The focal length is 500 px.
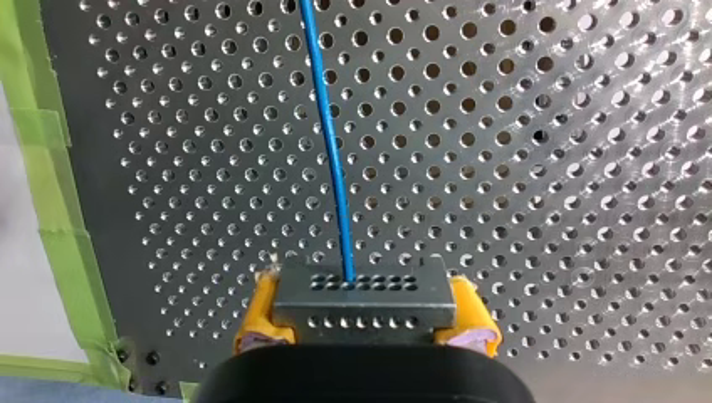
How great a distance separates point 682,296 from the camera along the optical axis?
310 mm

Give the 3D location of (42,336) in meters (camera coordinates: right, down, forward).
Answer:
(-0.274, 0.105, 0.441)

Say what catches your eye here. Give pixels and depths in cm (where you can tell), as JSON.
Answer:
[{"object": "blue cable", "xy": [329, 143]}, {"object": "grey connector", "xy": [361, 296], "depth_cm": 11.3}]

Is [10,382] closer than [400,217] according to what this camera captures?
No

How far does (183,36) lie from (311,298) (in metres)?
0.252

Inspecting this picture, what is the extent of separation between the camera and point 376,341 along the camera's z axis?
11.4 centimetres

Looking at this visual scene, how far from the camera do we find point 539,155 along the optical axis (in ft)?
0.964

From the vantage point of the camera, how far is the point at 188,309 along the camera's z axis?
392 millimetres

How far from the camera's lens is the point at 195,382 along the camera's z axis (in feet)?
1.374

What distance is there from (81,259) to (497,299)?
312mm

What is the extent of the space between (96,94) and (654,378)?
1.354ft

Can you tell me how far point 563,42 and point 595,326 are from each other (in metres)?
0.180

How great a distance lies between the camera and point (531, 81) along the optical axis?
279 mm

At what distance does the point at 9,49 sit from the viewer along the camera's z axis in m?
0.333

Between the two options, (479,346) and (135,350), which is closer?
(479,346)

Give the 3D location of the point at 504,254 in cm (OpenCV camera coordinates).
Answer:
(9.3, 2.5, 32.2)

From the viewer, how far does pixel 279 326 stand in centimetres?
11.4

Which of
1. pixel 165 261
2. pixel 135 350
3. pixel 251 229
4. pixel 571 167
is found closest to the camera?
pixel 571 167
